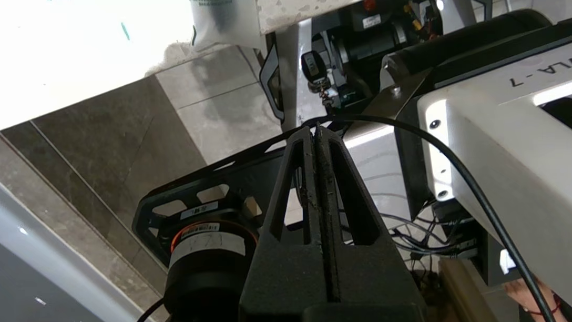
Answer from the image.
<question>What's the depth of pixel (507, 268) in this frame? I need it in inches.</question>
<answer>16.3 inches</answer>
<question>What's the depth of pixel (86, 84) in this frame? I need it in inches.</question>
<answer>7.5 inches</answer>
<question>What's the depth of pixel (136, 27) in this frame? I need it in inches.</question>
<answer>6.8 inches</answer>
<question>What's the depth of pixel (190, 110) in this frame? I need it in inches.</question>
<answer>41.2 inches</answer>
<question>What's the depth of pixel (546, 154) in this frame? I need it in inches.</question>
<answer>8.8 inches</answer>
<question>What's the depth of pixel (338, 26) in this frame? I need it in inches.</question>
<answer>30.9 inches</answer>
